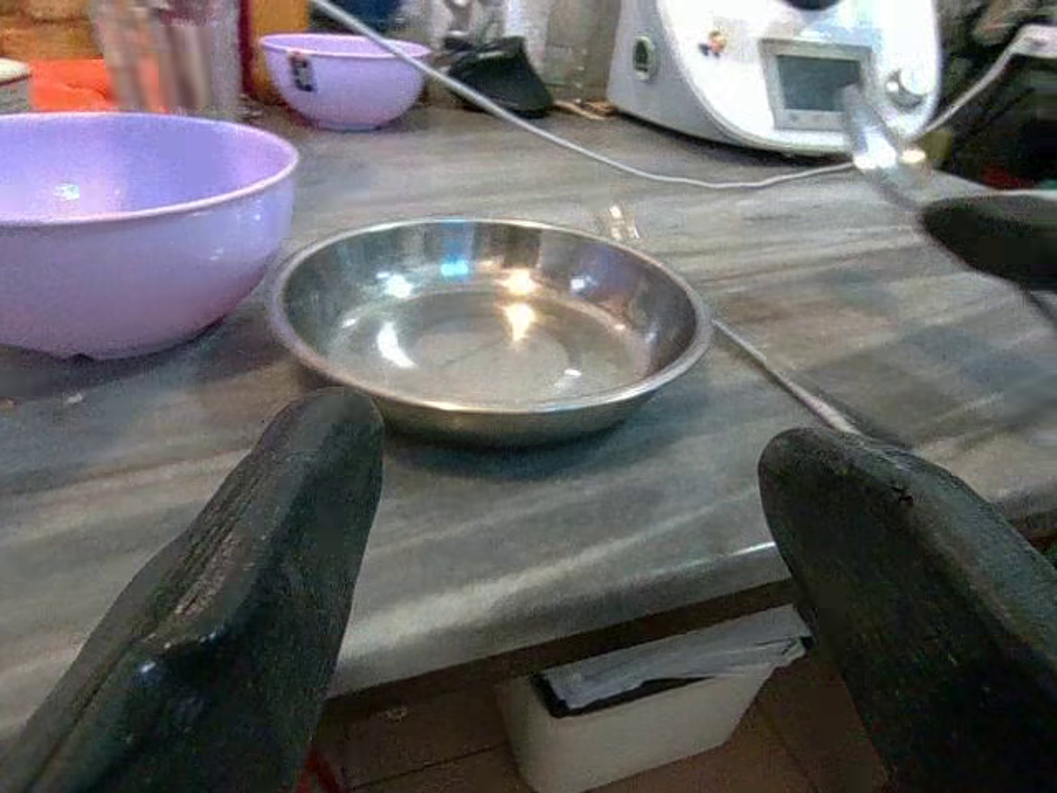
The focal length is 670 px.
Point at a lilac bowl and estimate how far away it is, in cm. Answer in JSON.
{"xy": [336, 78], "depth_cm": 52.5}
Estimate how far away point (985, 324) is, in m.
0.333
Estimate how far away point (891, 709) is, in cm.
7.3
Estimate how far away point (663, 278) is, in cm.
27.4
